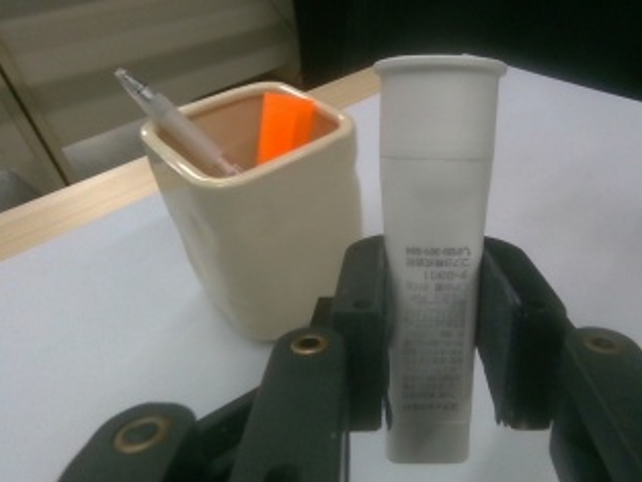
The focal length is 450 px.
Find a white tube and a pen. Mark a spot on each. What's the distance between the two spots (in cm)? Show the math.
White tube: pixel (439, 87), depth ~ 8.1 cm
Pen: pixel (150, 99), depth ~ 19.6 cm
Offset across the image ~ 12.0 cm
Depth offset = 19.6 - 8.1 = 11.5 cm
Distance = sqrt(offset across the image**2 + depth offset**2) = sqrt(12.0**2 + 11.5**2) = 16.6 cm
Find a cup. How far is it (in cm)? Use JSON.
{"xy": [267, 220], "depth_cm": 18.5}
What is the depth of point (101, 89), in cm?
127.2
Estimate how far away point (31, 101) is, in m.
1.146
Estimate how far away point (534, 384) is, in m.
0.076
